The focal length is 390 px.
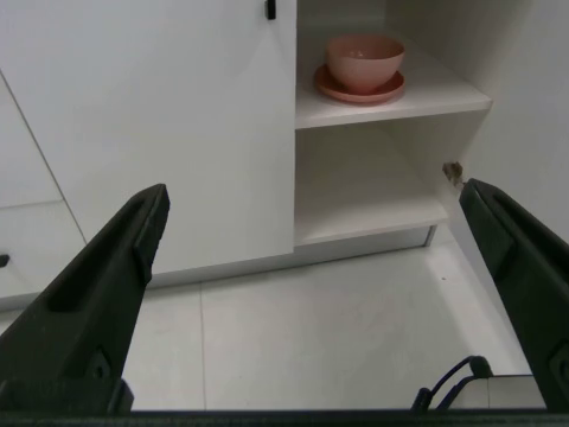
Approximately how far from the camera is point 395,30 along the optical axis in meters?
0.98

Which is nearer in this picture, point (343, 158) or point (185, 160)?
point (185, 160)

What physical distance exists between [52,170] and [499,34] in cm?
75.6

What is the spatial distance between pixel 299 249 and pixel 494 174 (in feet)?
1.37

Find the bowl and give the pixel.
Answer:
(364, 57)

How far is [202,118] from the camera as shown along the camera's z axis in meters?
0.59

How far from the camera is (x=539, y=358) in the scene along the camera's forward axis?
0.09 metres

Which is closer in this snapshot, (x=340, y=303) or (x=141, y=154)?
(x=141, y=154)

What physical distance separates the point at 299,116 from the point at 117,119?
27.8 centimetres

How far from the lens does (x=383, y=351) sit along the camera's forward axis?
2.479 ft

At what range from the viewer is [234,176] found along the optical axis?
658mm

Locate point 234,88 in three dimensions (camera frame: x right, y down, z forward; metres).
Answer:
(-0.073, -0.180, 0.565)

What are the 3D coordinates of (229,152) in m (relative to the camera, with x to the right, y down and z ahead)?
(-0.089, -0.098, 0.629)

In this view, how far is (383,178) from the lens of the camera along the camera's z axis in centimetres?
95.0

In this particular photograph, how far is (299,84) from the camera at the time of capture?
0.73 metres

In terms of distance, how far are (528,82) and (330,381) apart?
612mm

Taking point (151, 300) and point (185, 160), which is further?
point (151, 300)

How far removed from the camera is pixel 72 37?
1.612 ft
